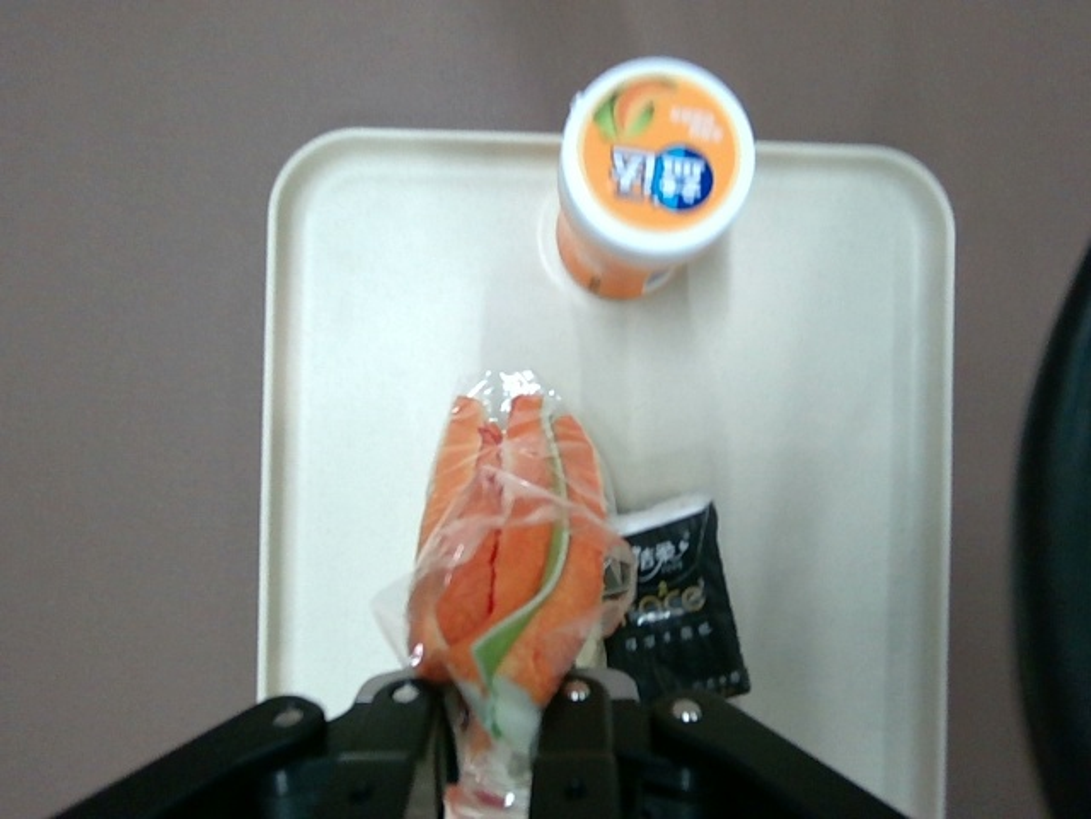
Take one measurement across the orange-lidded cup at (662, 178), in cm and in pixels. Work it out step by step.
Real size ≈ 5.2 cm
Edge pixels: (559, 175), (750, 181)
Apparent size = sqrt((750 - 559)^2 + (181 - 175)^2) = 191 px
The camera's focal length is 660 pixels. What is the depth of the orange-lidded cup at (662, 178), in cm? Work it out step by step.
Depth = focal length * real size / apparent size = 660 * 5.2 / 191 = 18.0 cm
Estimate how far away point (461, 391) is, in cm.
25.7
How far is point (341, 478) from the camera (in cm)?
25.6
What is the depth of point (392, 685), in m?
0.112
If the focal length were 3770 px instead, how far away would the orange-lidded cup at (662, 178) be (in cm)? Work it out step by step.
Depth = focal length * real size / apparent size = 3770 * 5.2 / 191 = 102.6 cm
